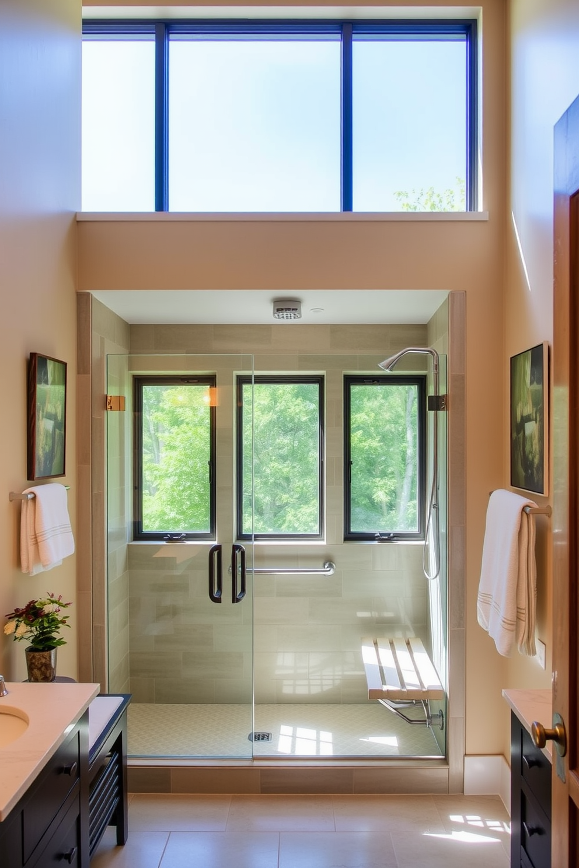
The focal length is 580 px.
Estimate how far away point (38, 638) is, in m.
1.983
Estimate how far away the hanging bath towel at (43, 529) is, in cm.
206.8
